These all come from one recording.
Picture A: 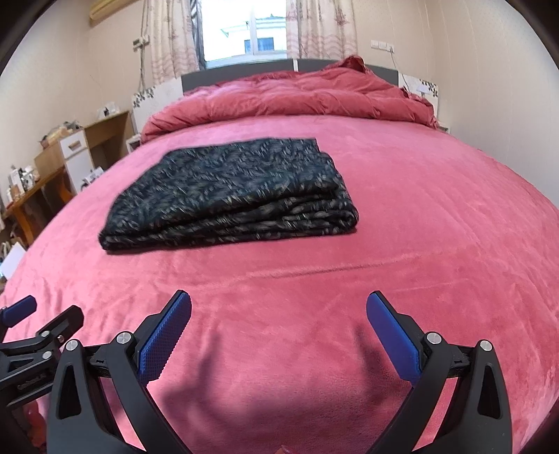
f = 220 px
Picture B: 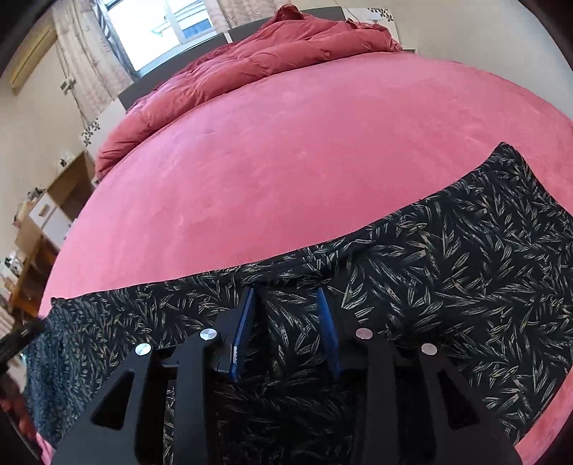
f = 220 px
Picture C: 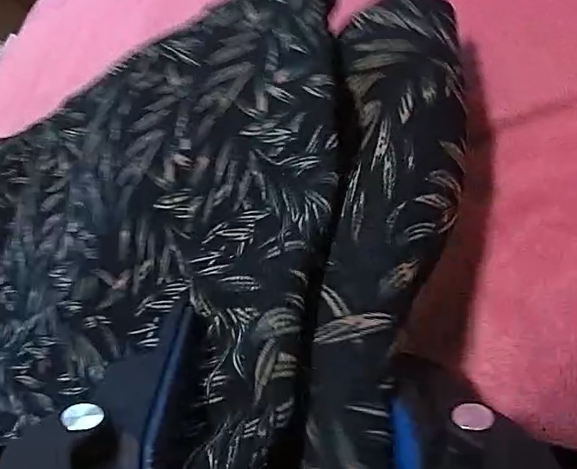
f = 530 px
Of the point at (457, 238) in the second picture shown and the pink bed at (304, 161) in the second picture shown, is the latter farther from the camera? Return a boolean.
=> True
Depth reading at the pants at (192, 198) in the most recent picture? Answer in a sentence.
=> The pants at (192, 198) in the most recent picture lies at roughly 13.8 cm from the camera.
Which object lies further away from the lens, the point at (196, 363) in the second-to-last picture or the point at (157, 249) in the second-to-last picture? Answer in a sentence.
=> For the point at (196, 363) in the second-to-last picture versus the point at (157, 249) in the second-to-last picture, the deeper object is the point at (157, 249) in the second-to-last picture.
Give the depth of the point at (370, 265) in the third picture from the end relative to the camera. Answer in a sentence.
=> Relative to the camera, the point at (370, 265) in the third picture from the end sits at a depth of 18.3 cm.
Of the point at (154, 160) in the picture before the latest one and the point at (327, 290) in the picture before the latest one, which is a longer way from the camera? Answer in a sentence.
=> Looking at the point at (154, 160) in the picture before the latest one and the point at (327, 290) in the picture before the latest one, the one further back is the point at (154, 160) in the picture before the latest one.
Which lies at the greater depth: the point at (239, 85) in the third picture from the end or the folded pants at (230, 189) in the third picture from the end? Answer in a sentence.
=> Given the point at (239, 85) in the third picture from the end and the folded pants at (230, 189) in the third picture from the end, the farther one from the lens is the point at (239, 85) in the third picture from the end.
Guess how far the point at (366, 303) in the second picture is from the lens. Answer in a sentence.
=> The point at (366, 303) in the second picture is at a depth of 10.5 cm.
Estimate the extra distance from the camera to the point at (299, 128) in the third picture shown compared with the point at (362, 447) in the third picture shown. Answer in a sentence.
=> The depth gap between the point at (362, 447) in the third picture shown and the farther point at (299, 128) in the third picture shown is 3.5 cm.
